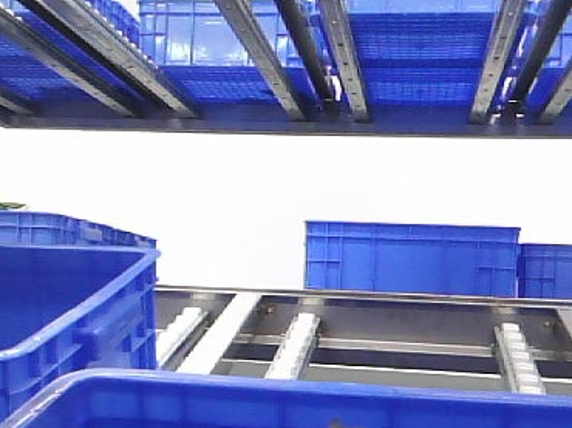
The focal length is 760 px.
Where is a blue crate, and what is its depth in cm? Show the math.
Position in the image: (421, 258)
Endpoints: (307, 254), (515, 262)
Size in pixels = √((515 - 307)² + (262 - 254)²) = 208 px
Real size ≈ 43.2 cm
Distance from the camera = focal length · real size / size in pixels = 760 · 43.2 / 208 = 157.8 cm
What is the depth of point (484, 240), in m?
1.567
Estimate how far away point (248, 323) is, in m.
1.128
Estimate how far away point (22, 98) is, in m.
2.223
